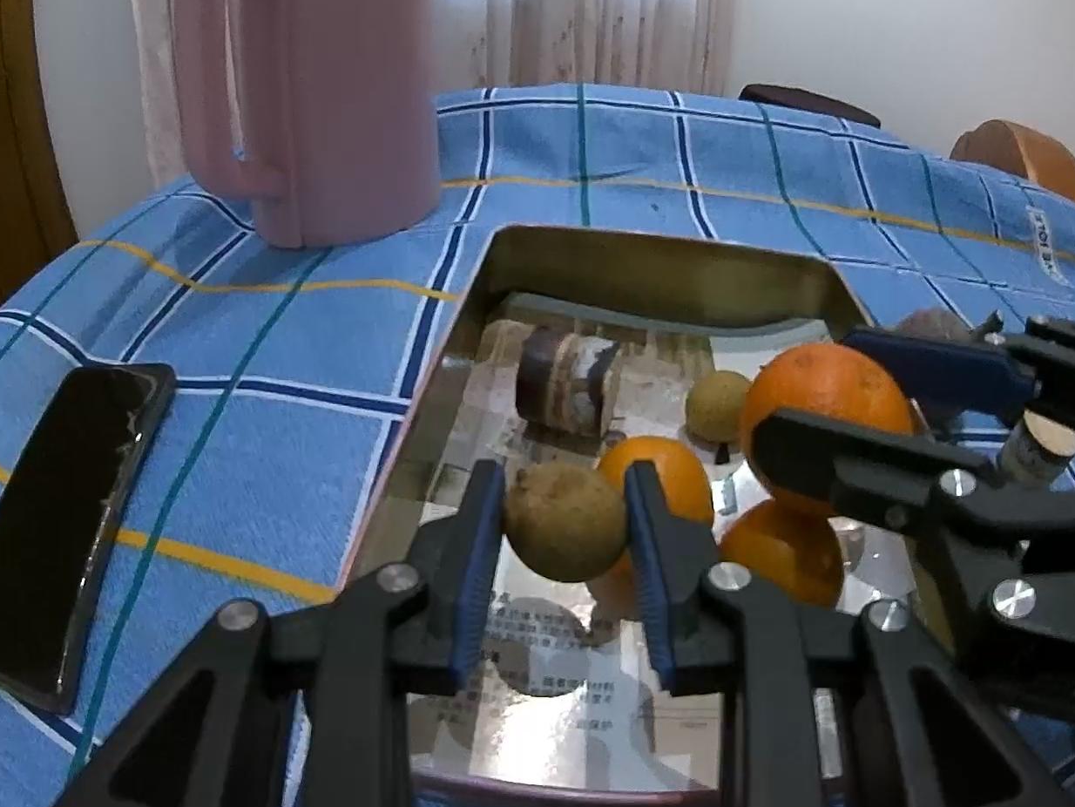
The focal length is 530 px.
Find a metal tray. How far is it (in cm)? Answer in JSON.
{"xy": [656, 263], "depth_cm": 22.4}
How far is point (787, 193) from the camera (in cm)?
37.6
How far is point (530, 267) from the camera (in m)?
0.232
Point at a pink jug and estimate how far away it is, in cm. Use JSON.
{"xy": [307, 70], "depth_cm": 23.9}
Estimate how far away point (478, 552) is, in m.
0.086
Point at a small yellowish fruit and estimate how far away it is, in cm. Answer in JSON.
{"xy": [718, 408], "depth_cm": 17.8}
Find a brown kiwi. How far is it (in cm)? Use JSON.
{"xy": [565, 518], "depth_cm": 10.2}
